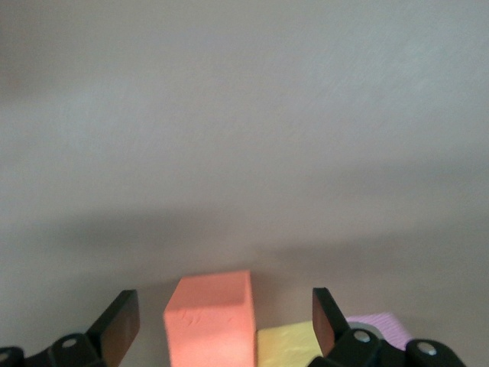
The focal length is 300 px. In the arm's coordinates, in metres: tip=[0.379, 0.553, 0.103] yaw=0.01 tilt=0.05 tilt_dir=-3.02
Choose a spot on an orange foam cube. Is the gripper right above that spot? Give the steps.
Orange foam cube: at (210, 318)
Going straight down, the gripper lands at: (239, 236)
Error right in the picture ≈ -0.016 m
Error up in the picture ≈ -0.042 m
Picture right, in the arm's axes = (cos(yaw), sin(yaw)) = (cos(0.01), sin(0.01)) = (1.000, 0.010)
Picture up, in the arm's axes = (-sin(yaw), cos(yaw)) = (-0.010, 1.000)
Move = error right × picture right + error up × picture up = -0.016 × (1.000, 0.010) + (-0.042) × (-0.010, 1.000) = (-0.016, -0.042) m
Goal = tip + move = (0.379, 0.553) + (-0.016, -0.042) = (0.363, 0.511) m
Distance to move = √((-0.016)² + (-0.042)²) = 0.045 m
Lined up (within 0.02 m)? 0.045 ≥ 0.02, so no
